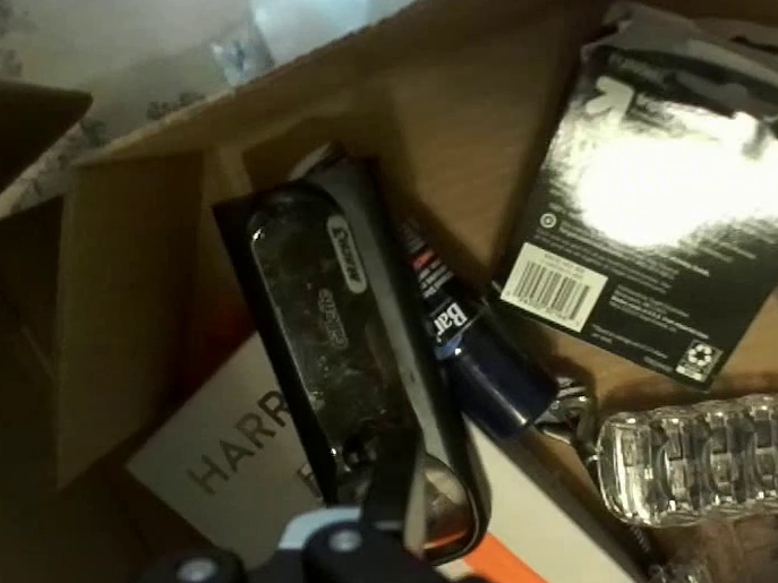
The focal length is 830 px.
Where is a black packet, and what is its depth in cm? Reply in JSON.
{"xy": [661, 209], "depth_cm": 28.5}
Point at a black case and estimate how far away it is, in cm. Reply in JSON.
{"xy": [344, 357], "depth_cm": 28.7}
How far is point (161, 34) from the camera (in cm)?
30.7
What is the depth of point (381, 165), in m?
0.316
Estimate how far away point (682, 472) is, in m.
0.323
